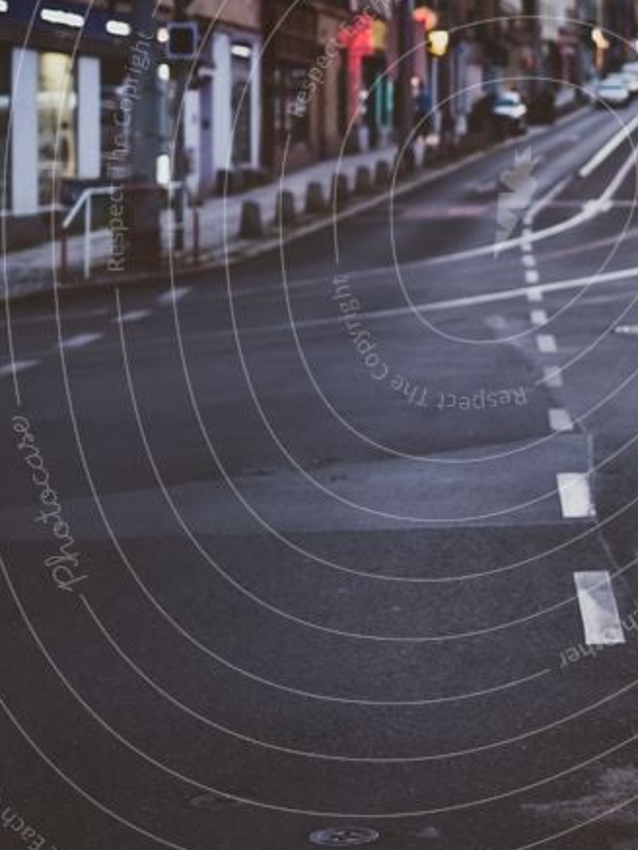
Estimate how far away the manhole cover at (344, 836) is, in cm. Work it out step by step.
Edges: (309, 838), (378, 838)
True span ≈ 20.0 cm
Span in pixels = 378 - 309 = 69 px
Focal length ≈ 2200 px
Distance from the camera = focal length × true span / span in pixels = 2200 × 20.0 / 69 = 637.7 cm
